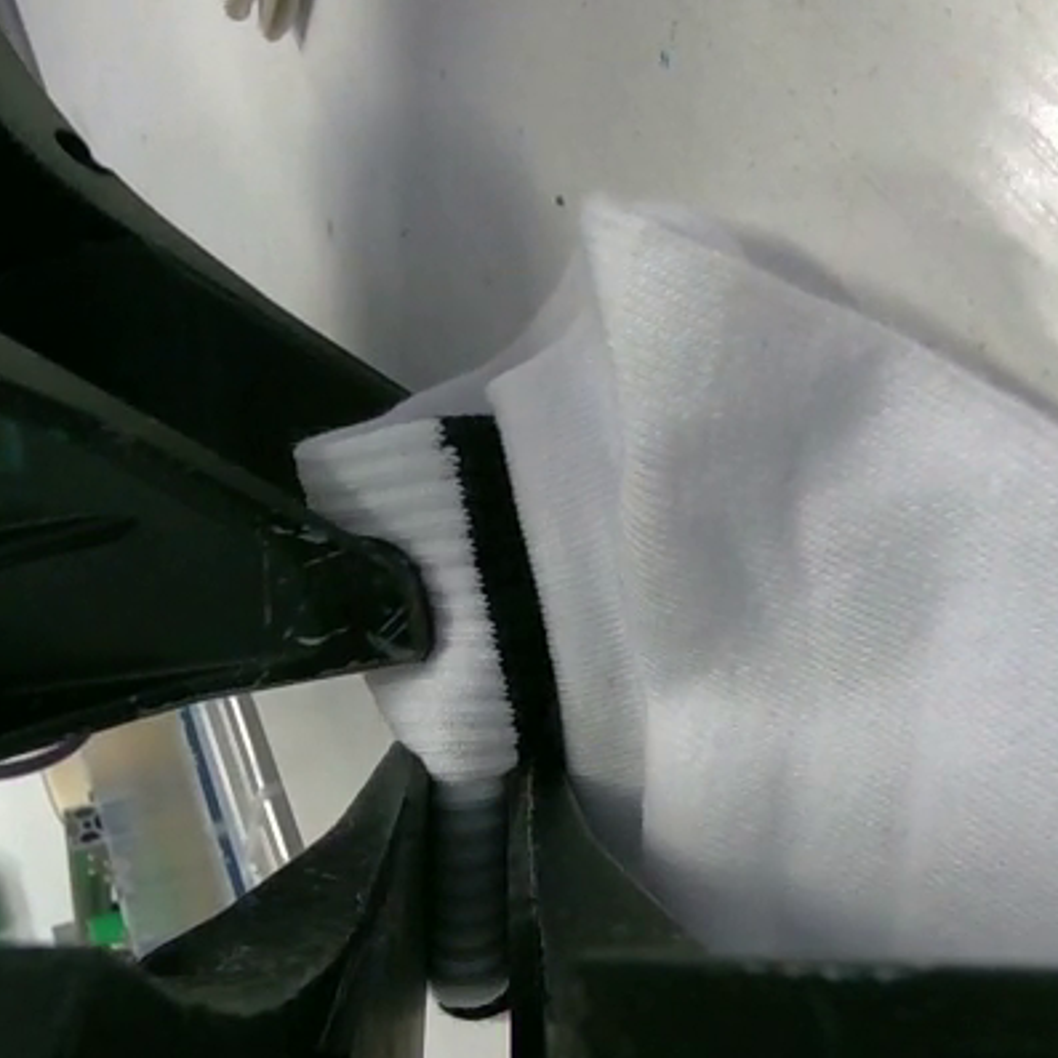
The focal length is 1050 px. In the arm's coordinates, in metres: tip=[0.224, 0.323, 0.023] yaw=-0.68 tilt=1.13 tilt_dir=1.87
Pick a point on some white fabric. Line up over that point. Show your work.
White fabric: pixel (936, 675)
Going straight down, the gripper lands at: (557, 741)
Offset right in the image ≈ 0.064 m
Offset up in the image ≈ 0.034 m
Image right, in the arm's axes = (cos(yaw), sin(yaw)) = (cos(-0.68), sin(-0.68)) = (0.778, -0.629)
Image up, in the arm's axes = (-sin(yaw), cos(yaw)) = (0.629, 0.778)
Move = offset right × image right + offset up × image up = 0.064 × (0.778, -0.629) + 0.034 × (0.629, 0.778) = (0.071, -0.014) m
Goal = tip + move = (0.224, 0.323) + (0.071, -0.014) = (0.295, 0.309) m
Length of the move = √(0.071² + (-0.014)²) = 0.072 m
Lined up before the move (within 0.02 m)? 0.072 ≥ 0.02, so no
